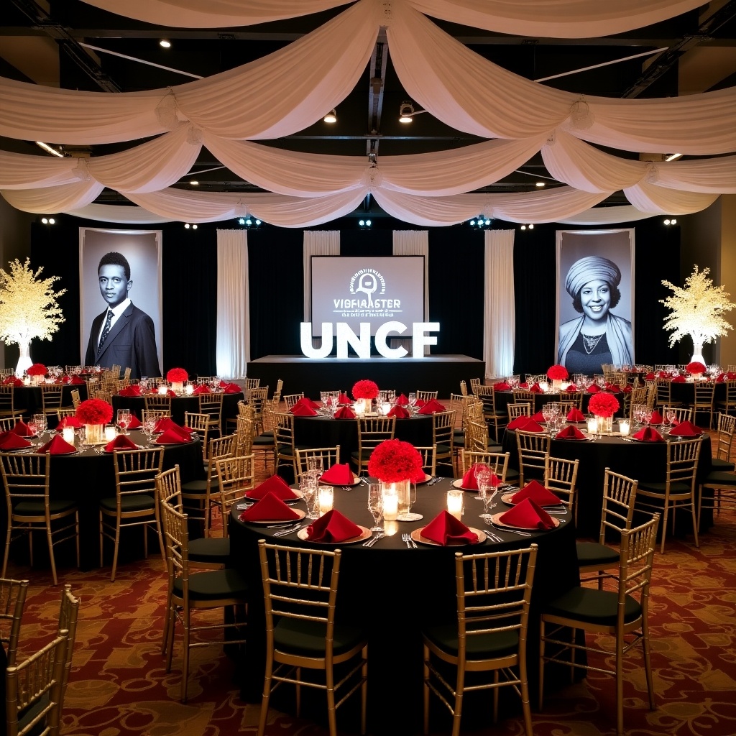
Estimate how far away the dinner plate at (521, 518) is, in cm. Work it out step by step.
Endpoints: (491, 521), (559, 521)
Actual size ≈ 34.8 cm
Apparent size = 559 - 491 = 68 px
Focal length ≈ 690 px
Distance = focal length * actual size / apparent size = 690 * 34.8 / 68 = 353.1 cm
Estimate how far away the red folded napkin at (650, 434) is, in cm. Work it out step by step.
Endpoints: (632, 437), (663, 437)
Actual size ≈ 26.9 cm
Apparent size = 663 - 632 = 31 px
Distance = focal length * actual size / apparent size = 690 * 26.9 / 31 = 598.7 cm
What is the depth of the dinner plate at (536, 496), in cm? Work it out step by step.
Endpoints: (502, 497), (561, 502)
Actual size ≈ 35.1 cm
Apparent size = sqrt((561 - 502)^2 + (502 - 497)^2) = 59 px
Distance = focal length * actual size / apparent size = 690 * 35.1 / 59 = 410.5 cm
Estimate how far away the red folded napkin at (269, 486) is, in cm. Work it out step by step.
Endpoints: (245, 494), (301, 495)
Actual size ≈ 32.8 cm
Apparent size = sqrt((301 - 245)^2 + (495 - 494)^2) = 56 px
Distance = focal length * actual size / apparent size = 690 * 32.8 / 56 = 404.1 cm
